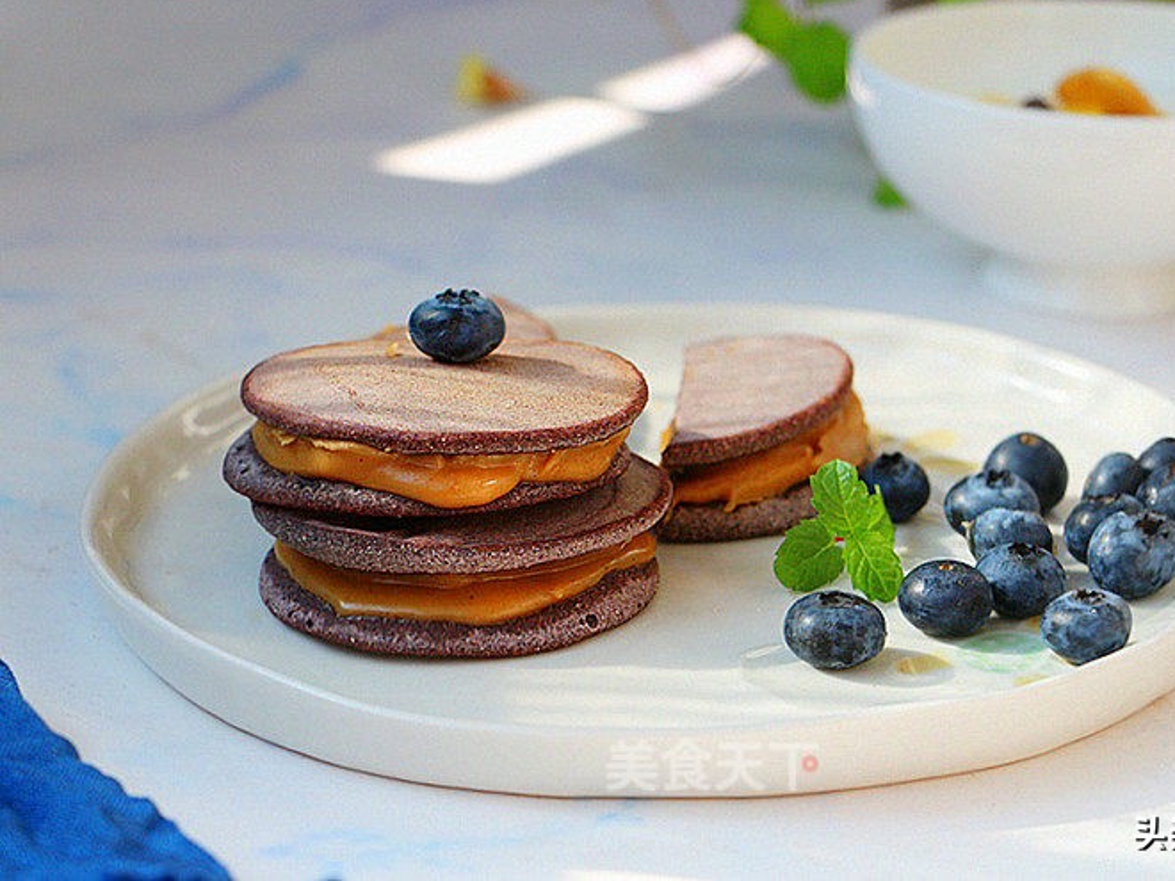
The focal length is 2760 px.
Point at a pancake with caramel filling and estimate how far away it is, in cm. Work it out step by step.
Position in the image: (433, 426)
Endpoints: (234, 444), (640, 412)
Apparent size = sqrt((640 - 234)^2 + (444 - 412)^2) = 407 px
Actual size ≈ 7.0 cm
Distance from the camera = focal length * actual size / apparent size = 2760 * 7.0 / 407 = 47.5 cm
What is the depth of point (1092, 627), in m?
0.465
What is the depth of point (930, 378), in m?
0.591
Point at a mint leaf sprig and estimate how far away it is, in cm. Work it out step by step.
Position in the image: (842, 538)
Endpoints: (830, 461), (851, 586)
Apparent size = sqrt((851 - 830)^2 + (586 - 461)^2) = 127 px
Actual size ≈ 2.3 cm
Distance from the camera = focal length * actual size / apparent size = 2760 * 2.3 / 127 = 50.0 cm
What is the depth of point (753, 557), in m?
0.515
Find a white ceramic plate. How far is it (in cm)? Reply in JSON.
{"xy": [698, 618], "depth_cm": 49.1}
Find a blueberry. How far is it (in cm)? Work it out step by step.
Position in the image: (456, 326)
Endpoints: (408, 326), (502, 324)
Apparent size = sqrt((502 - 408)^2 + (326 - 324)^2) = 94 px
Actual size ≈ 1.7 cm
Distance from the camera = focal length * actual size / apparent size = 2760 * 1.7 / 94 = 49.9 cm
